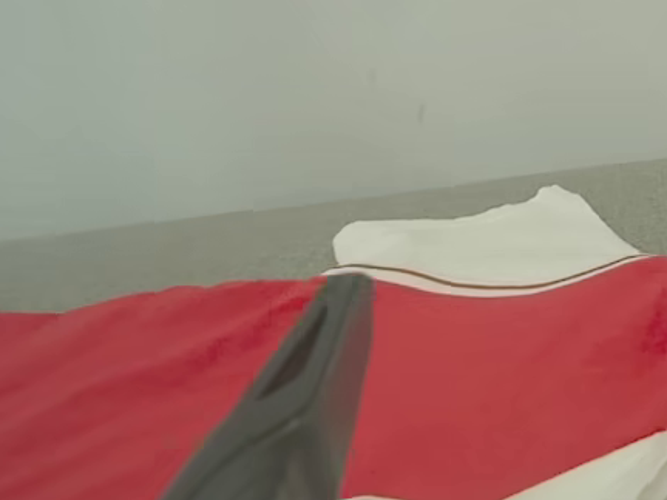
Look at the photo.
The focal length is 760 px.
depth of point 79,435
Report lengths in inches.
12.9
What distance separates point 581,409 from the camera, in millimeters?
254
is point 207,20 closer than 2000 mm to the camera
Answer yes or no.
yes
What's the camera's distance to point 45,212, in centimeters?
78.4
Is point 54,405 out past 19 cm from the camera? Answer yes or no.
yes
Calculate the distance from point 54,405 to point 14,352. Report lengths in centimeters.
6.6
